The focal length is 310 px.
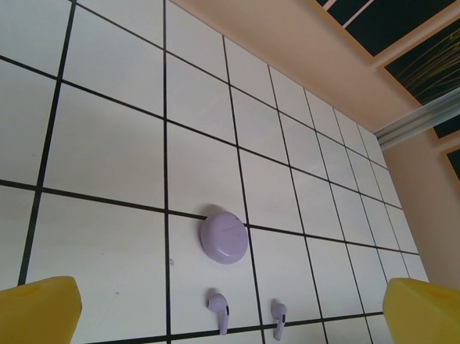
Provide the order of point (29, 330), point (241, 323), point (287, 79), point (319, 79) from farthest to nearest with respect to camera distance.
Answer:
point (319, 79), point (287, 79), point (241, 323), point (29, 330)

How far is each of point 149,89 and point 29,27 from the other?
0.110m

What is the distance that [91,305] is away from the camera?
200mm

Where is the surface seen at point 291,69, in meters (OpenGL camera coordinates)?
(0.114, 0.191, -0.578)

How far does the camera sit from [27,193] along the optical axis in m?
0.204

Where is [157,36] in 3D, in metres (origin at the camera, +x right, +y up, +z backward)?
(-0.085, 0.160, -0.365)

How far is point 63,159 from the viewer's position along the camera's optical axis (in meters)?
0.230

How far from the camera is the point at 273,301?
1.014 ft

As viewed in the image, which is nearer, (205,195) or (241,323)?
(241,323)

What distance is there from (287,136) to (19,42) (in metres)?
0.343

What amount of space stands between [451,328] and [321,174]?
0.441 meters

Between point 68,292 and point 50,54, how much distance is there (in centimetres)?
24.3

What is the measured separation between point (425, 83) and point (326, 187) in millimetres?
391

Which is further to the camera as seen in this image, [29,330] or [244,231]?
[244,231]

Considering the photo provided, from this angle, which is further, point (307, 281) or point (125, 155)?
point (307, 281)

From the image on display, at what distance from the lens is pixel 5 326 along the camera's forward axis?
63mm

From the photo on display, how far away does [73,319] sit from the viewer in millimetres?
90

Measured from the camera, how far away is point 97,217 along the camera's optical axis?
228 millimetres

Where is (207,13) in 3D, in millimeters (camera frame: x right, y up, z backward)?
(-34, 238, -467)

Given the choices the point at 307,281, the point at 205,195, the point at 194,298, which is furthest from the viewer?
the point at 307,281

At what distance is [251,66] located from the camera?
1.602ft

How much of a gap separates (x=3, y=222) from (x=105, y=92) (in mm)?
142

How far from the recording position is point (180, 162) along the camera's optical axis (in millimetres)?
305
